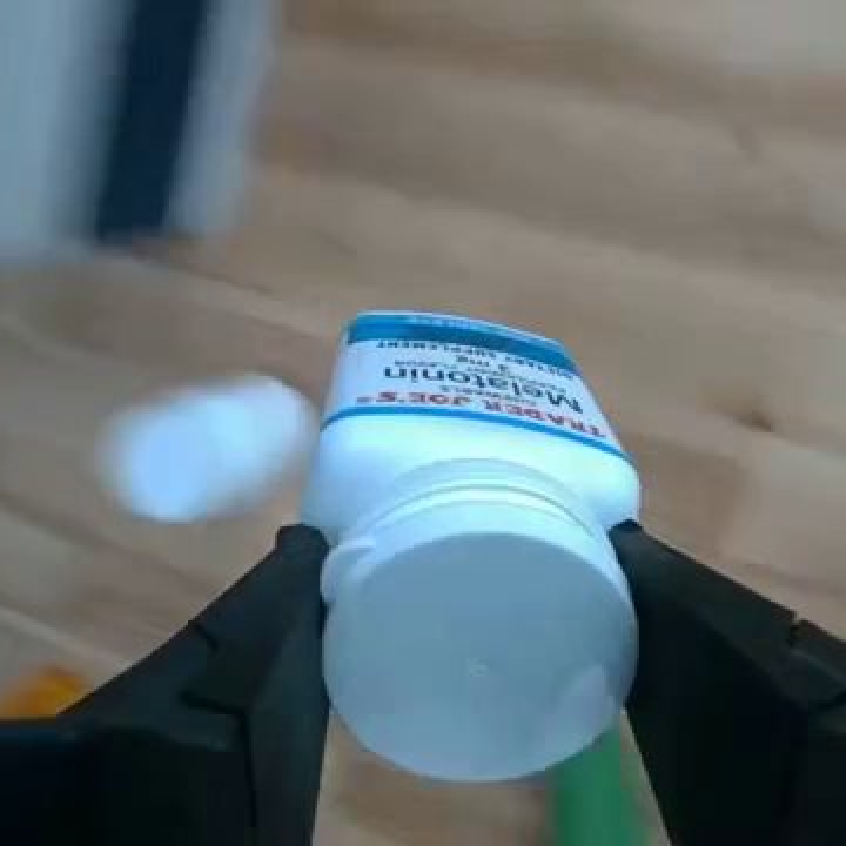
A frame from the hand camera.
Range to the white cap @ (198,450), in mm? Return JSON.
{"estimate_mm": 233}

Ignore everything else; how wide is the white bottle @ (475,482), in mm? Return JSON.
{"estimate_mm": 32}

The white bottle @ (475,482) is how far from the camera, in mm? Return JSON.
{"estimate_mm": 91}

